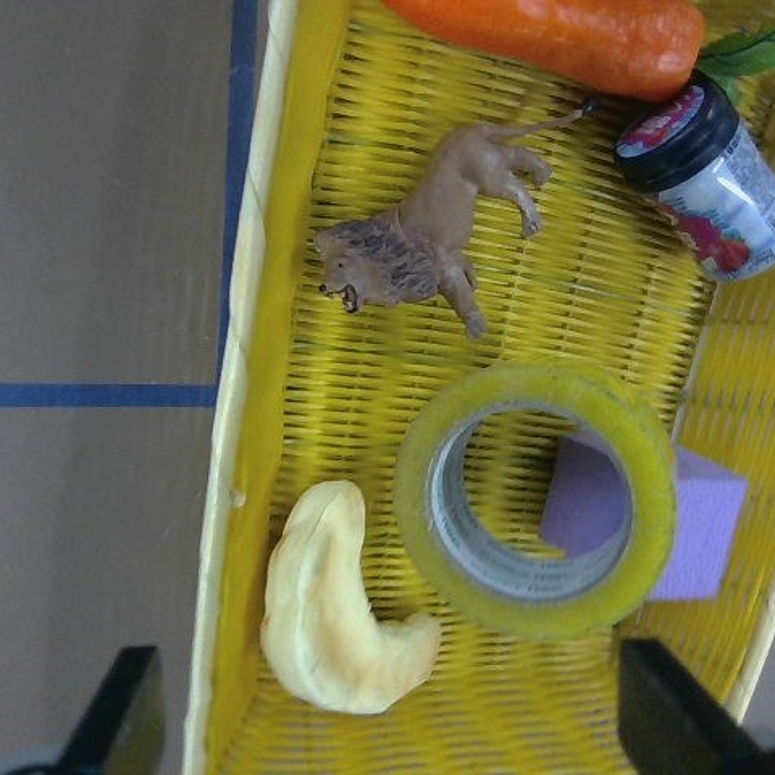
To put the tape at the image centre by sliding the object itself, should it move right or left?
left

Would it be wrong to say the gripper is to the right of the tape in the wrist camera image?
yes

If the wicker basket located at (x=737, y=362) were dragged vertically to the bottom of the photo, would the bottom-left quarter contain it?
no

